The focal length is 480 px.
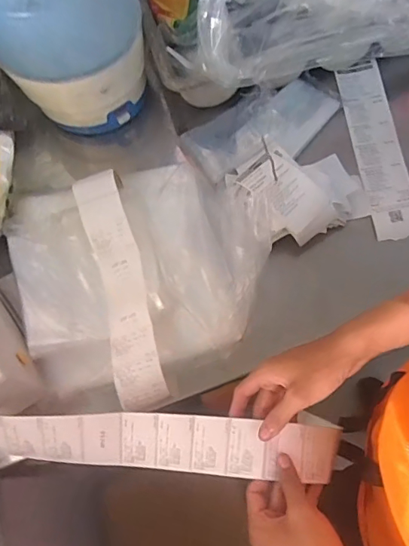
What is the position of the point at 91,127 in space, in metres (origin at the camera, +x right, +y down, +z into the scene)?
(-0.181, -0.244, 0.882)

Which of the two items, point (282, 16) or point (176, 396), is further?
point (282, 16)

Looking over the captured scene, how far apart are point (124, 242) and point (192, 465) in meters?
0.341

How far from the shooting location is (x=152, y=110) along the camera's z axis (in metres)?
0.909

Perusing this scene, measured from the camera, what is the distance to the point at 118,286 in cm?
72.8

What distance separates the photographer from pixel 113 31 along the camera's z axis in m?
0.731

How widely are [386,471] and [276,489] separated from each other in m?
0.128

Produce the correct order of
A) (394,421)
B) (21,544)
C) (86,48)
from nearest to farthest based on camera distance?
(394,421), (86,48), (21,544)

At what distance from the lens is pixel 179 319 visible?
697mm

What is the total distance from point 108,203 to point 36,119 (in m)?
0.237

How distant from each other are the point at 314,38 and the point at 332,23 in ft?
0.119

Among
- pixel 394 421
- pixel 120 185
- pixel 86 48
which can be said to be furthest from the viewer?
pixel 120 185

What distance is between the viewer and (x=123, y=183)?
801mm

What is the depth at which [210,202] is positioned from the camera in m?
0.789

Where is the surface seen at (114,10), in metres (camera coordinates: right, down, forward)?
(-0.117, -0.369, 0.737)

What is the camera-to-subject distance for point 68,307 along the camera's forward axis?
0.741 meters

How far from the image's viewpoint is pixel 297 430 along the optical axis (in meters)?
0.531

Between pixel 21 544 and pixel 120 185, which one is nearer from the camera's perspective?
pixel 120 185

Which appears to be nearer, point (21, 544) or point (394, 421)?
point (394, 421)

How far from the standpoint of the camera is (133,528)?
1.183 metres

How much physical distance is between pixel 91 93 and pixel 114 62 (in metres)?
0.065

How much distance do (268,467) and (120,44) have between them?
2.021ft

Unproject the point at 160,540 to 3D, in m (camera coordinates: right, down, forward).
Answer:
(-0.097, 0.667, 1.200)
